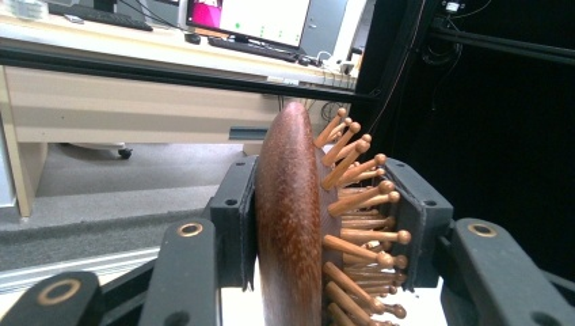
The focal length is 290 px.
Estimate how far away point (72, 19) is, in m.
1.016
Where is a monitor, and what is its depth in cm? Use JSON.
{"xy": [266, 21], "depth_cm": 151.4}
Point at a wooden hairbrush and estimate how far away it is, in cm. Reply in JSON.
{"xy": [308, 279], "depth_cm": 6.9}
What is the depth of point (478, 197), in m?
1.169
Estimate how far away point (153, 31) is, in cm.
123.1
